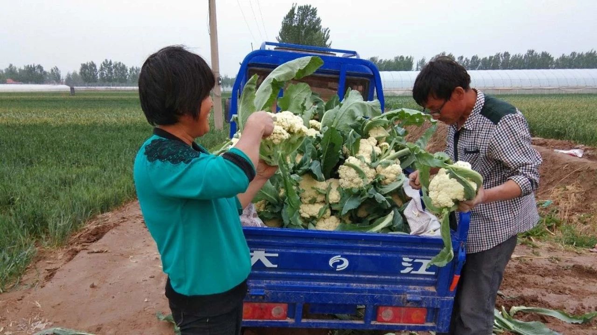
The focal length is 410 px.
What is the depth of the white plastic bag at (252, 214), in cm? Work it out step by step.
Edges: (241, 224), (264, 224)
Real size ≈ 13.0 cm
Size in pixels = 264 − 241 = 23 px
Depth = focal length × real size / size in pixels = 410 × 13.0 / 23 = 231.7 cm
